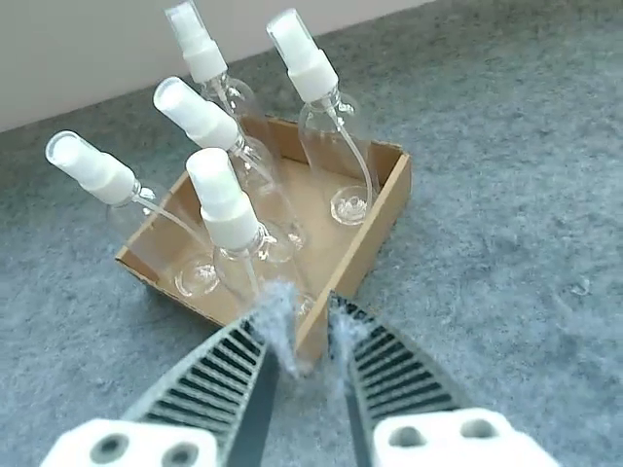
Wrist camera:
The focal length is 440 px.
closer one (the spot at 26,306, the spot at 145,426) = spot at 145,426
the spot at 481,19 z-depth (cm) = 37.2
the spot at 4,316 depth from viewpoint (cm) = 34.6
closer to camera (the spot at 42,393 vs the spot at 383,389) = spot at 383,389
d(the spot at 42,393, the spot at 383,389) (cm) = 29.9
